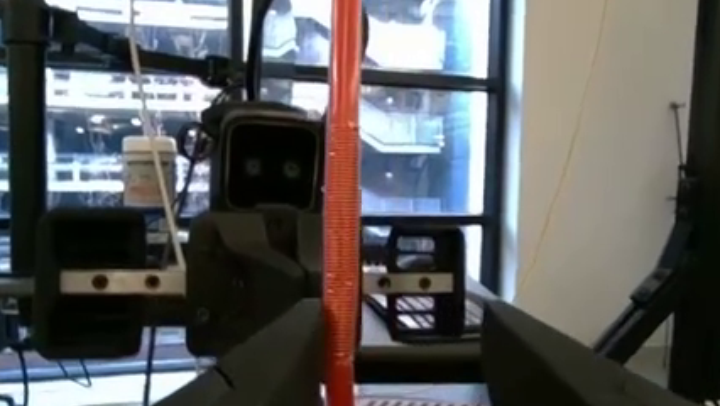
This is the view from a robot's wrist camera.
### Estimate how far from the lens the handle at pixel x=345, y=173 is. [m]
0.110 m

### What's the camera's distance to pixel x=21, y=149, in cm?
77.9 cm

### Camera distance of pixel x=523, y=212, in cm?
292.4 cm

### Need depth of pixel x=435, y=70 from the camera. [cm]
304.0 cm

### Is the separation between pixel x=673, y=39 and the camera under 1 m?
nope

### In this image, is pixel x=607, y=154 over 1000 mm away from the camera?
yep

